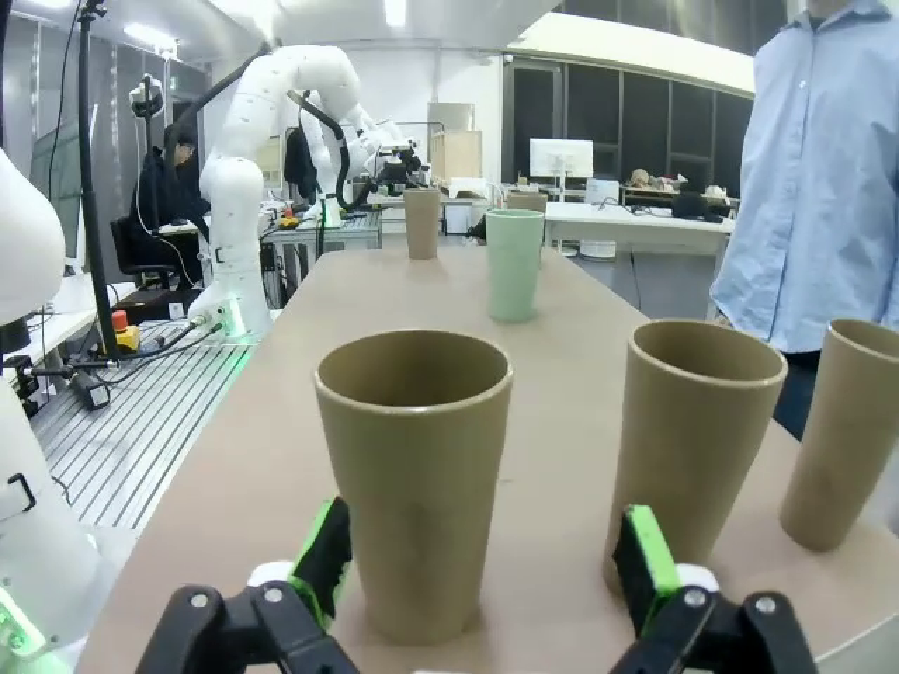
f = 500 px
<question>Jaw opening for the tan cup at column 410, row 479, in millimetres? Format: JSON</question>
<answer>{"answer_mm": 70}</answer>
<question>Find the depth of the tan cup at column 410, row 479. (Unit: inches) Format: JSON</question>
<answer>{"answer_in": 7.6}</answer>
